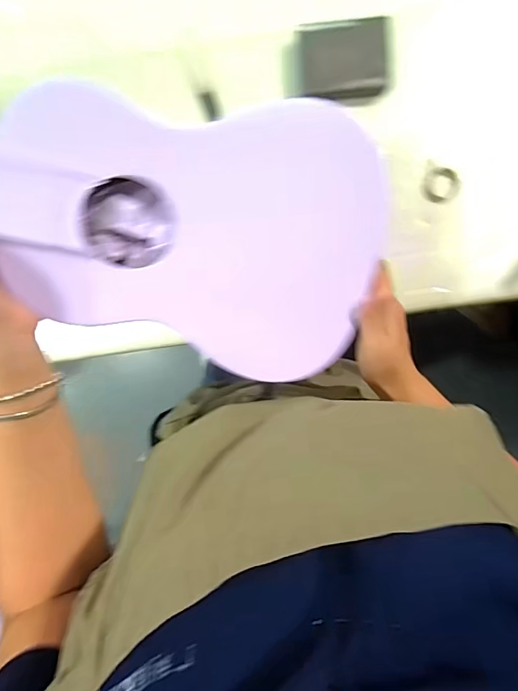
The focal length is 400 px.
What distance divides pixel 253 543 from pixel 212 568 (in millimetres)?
20

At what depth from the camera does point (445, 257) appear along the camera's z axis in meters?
0.482

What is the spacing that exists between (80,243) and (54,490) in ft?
0.568

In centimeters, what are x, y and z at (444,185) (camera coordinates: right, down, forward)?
(21.0, -18.1, 45.6)

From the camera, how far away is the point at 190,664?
151 millimetres

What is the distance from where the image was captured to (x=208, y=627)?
158mm

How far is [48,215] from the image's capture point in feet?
0.828

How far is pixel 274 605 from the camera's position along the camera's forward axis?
159mm

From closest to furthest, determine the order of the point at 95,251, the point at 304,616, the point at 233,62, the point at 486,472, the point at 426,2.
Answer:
the point at 304,616 → the point at 486,472 → the point at 95,251 → the point at 233,62 → the point at 426,2

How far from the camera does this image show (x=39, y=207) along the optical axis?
250 millimetres

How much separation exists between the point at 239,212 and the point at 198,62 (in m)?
0.252

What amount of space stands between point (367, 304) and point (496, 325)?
3.047 feet

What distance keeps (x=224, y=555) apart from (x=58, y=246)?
0.210 metres

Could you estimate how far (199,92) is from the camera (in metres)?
0.447

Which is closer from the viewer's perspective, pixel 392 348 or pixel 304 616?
pixel 304 616

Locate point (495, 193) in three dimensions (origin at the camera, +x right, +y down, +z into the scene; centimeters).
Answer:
(33.3, -21.5, 56.7)

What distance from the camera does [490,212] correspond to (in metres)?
0.548

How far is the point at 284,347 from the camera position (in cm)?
34.1

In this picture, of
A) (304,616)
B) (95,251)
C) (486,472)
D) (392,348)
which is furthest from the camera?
(392,348)

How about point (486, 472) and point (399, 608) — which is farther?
point (486, 472)

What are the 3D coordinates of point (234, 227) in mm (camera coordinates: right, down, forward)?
(-19, -92, 313)

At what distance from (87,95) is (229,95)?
0.841 feet

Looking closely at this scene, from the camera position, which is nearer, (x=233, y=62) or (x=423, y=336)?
(x=233, y=62)
